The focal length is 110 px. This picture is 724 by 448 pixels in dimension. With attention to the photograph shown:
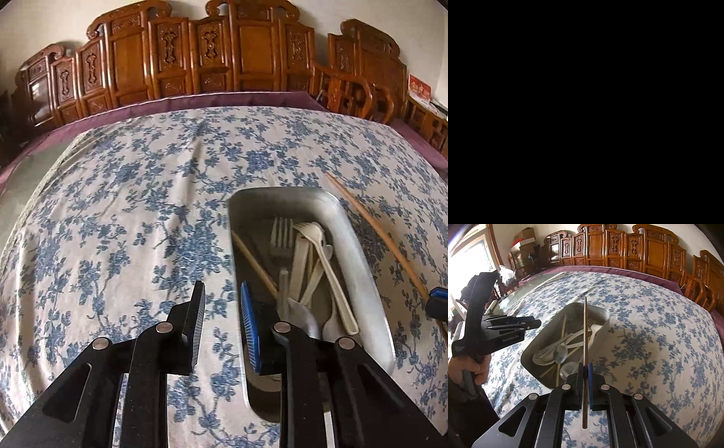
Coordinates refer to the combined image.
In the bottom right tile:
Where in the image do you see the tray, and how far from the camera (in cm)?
(600, 314), 26.0 cm

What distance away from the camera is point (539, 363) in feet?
0.696

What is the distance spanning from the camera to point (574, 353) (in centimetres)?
23.9

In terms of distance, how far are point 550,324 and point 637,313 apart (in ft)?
0.856

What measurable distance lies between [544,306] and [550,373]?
0.293m

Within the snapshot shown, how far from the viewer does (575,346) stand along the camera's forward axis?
0.239 m

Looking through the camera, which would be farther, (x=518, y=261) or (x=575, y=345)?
(x=518, y=261)

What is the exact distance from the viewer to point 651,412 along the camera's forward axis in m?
0.049

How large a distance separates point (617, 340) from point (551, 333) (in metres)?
0.164

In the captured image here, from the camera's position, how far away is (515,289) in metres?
1.359

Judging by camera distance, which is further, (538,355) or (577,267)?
(577,267)

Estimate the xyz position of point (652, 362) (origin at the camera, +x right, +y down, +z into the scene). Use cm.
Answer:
(15.2, 5.1, 20.2)

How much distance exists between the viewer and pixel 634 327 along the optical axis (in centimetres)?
27.0

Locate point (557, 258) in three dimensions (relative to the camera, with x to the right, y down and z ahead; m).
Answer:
(-0.448, -1.298, 1.258)

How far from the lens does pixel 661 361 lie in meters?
0.200

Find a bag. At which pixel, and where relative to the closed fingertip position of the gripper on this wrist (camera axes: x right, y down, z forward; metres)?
[506, 274], offset (-1.358, -1.181, 1.054)

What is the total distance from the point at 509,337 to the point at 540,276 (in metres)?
0.891

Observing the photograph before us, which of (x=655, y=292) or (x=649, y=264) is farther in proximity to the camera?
(x=649, y=264)

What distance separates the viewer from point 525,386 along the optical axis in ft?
0.673
